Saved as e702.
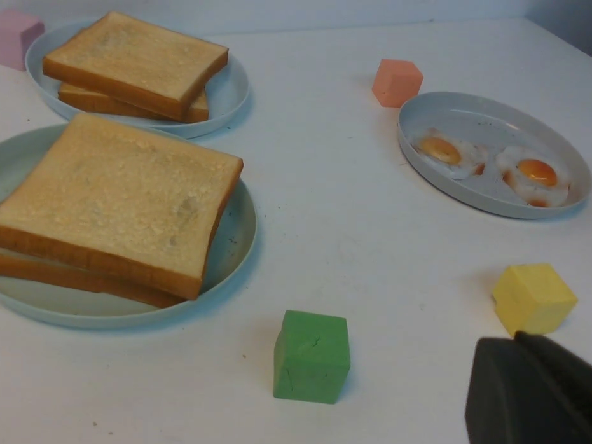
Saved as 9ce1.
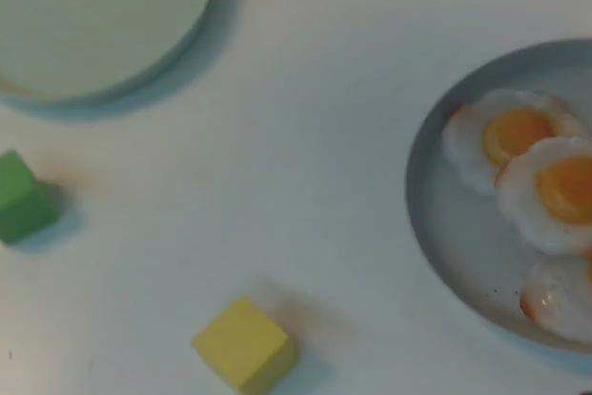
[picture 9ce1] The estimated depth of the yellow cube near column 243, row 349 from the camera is 41.0 centimeters.
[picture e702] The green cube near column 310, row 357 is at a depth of 28.4 centimeters.
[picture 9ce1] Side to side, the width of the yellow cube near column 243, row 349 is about 4.5 centimeters.
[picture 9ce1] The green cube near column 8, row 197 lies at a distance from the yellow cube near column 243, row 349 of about 16.6 centimeters.
